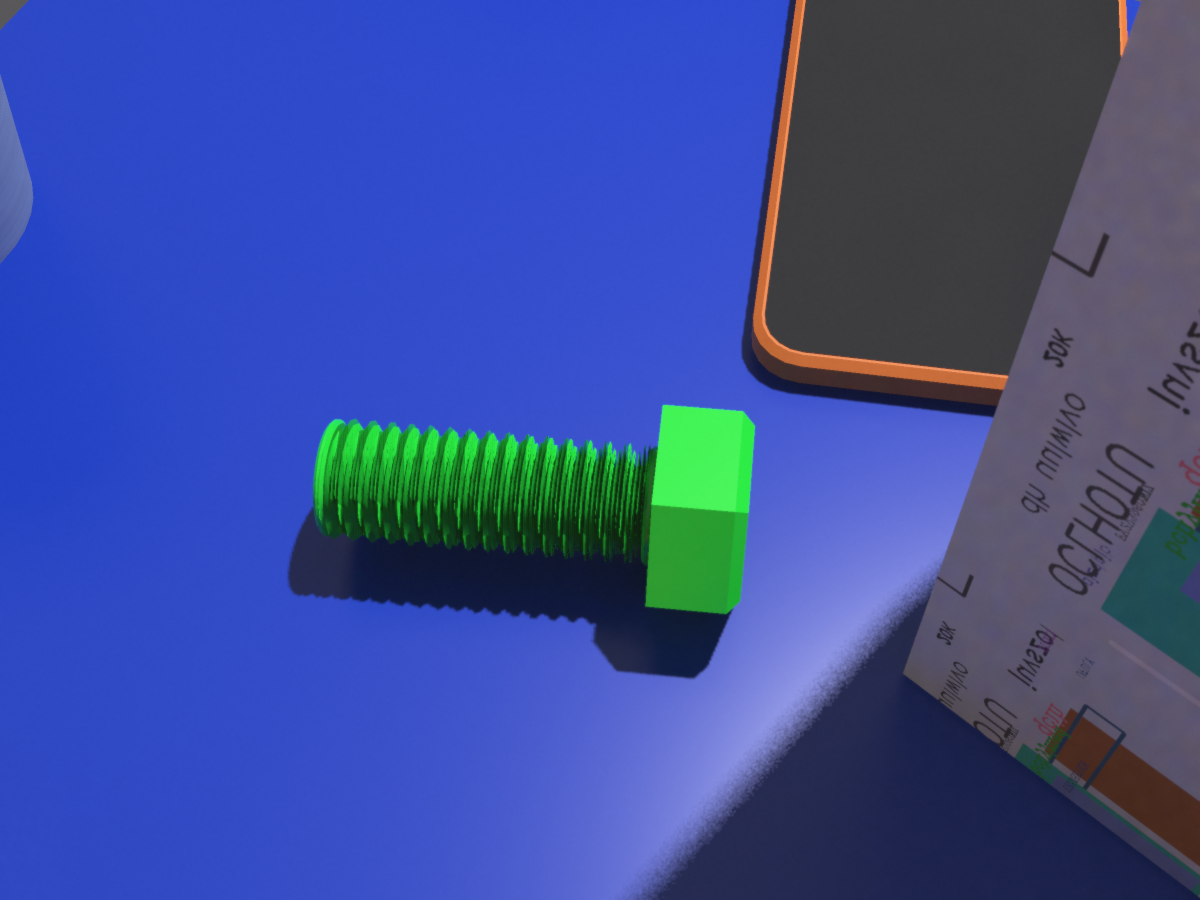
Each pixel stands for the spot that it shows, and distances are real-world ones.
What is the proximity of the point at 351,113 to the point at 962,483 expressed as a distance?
147 mm

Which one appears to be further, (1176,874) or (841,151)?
(841,151)

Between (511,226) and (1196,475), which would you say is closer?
(1196,475)

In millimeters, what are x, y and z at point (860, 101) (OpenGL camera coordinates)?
(52, 70, -294)

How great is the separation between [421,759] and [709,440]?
0.220 feet

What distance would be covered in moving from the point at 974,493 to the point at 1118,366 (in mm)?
38

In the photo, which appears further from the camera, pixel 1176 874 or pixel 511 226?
pixel 511 226

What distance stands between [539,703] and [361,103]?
0.463 ft

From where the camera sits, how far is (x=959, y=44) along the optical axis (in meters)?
0.302

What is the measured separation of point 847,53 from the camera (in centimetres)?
30.1

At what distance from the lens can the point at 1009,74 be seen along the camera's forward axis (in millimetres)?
297

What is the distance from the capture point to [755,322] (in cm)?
26.6

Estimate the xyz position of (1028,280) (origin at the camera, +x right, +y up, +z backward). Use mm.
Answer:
(78, 31, -268)

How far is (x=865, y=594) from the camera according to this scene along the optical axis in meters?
0.244

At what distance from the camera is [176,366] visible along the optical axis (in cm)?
27.3

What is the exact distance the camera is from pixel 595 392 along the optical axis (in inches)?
10.53

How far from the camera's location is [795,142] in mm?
288
